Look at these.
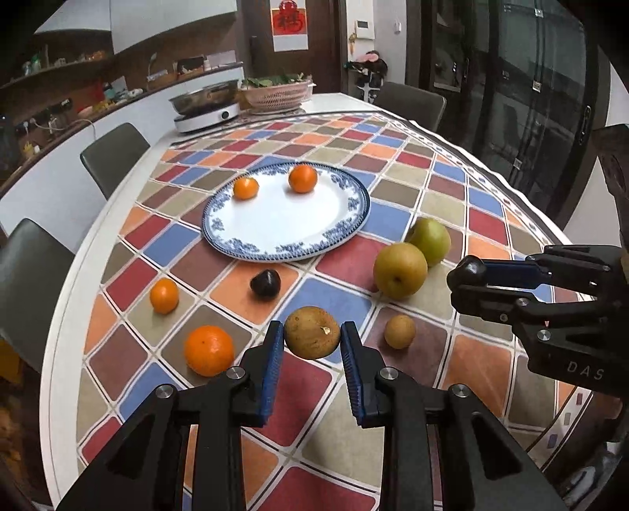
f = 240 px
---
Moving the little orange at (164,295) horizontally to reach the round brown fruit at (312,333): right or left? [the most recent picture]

Right

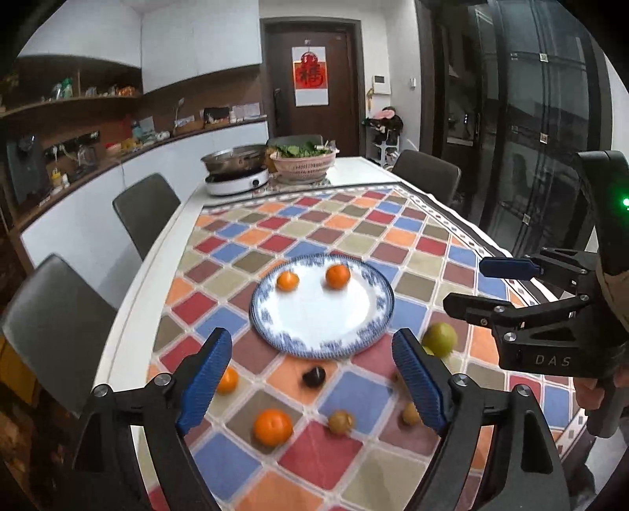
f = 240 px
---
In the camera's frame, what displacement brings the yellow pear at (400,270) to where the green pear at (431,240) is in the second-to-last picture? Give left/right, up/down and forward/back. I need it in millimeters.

Right 40 mm; up 28 mm; forward 21 mm

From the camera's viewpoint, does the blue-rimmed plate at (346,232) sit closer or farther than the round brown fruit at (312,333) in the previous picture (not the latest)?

Farther

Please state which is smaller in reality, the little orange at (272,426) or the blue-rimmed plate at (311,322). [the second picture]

The little orange

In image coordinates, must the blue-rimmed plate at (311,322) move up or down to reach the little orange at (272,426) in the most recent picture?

Down

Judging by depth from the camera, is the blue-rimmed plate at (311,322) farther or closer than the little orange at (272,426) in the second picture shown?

Farther

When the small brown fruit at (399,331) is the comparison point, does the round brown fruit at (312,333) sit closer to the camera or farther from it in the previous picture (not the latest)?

Closer

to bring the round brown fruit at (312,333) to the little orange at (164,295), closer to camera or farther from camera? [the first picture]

Farther

